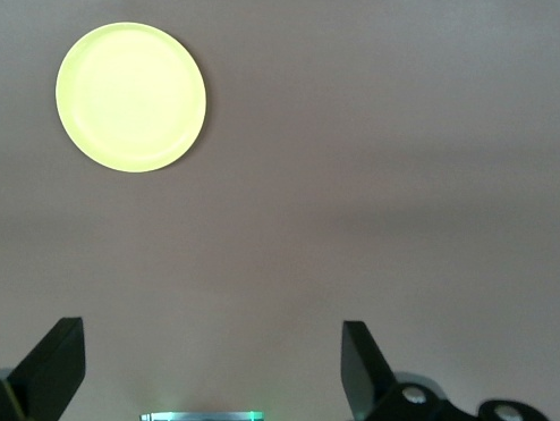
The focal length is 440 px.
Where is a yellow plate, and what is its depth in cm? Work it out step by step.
Location: (132, 91)
Edges: (76, 42), (185, 151)
Apparent span = √((185 − 76)² + (151 − 42)²) = 154 px
Physical span ≈ 18.6 cm
Depth = focal length × physical span / apparent span = 440 × 18.6 / 154 = 53.1 cm
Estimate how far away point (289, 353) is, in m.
0.667
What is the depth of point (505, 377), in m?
0.688
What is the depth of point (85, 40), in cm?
52.8
